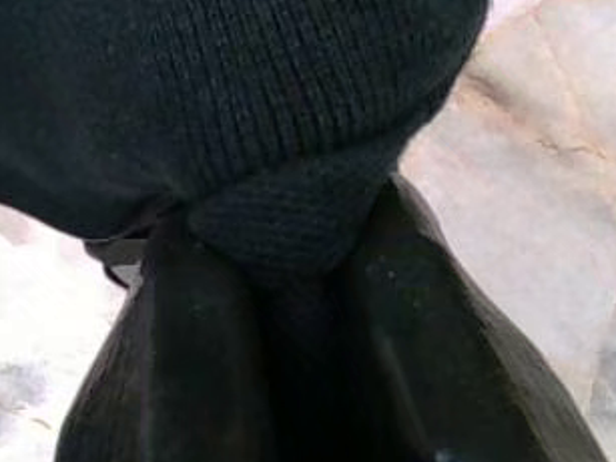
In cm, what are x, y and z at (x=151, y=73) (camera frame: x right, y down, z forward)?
(-1.4, -1.4, 7.1)

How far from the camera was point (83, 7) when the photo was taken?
0.076 m

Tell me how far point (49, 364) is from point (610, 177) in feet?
2.079

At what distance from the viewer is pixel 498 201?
0.887 metres

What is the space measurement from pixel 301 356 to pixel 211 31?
2.7 cm

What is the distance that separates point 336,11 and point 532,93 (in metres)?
0.902

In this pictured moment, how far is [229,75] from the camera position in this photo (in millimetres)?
67

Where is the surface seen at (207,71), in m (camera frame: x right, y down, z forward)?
(-0.008, -0.013, 0.068)

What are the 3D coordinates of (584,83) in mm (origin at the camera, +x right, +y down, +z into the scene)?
(292, -156, 922)

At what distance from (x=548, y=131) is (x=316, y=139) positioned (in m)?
0.882

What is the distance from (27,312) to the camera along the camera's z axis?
91.1 cm

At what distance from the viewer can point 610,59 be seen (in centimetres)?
92.9

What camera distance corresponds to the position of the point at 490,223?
0.879 m

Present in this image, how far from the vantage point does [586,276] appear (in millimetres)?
850

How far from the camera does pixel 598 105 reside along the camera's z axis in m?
0.913

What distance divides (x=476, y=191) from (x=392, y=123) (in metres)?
0.842

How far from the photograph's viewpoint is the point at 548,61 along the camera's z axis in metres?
0.936

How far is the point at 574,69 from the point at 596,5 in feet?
0.273
